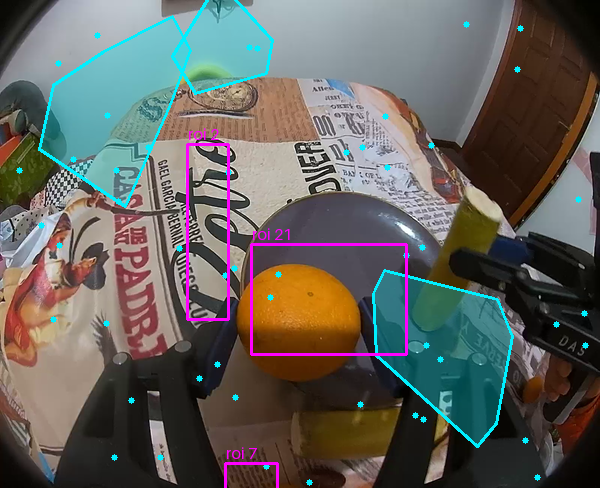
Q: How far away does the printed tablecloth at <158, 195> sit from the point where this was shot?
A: 23.1 centimeters
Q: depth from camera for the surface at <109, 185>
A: 20.1 centimeters
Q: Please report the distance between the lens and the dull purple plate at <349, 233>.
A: 21.1 centimeters
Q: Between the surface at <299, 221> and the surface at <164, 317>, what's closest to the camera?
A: the surface at <164, 317>
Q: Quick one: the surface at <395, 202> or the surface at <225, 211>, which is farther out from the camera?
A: the surface at <395, 202>
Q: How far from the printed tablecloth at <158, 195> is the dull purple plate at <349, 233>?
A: 21.9 centimeters
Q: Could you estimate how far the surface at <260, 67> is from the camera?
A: 89.4 centimeters
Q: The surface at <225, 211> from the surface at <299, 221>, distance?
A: 8.4 centimeters
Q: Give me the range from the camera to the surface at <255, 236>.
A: 18.4 centimeters
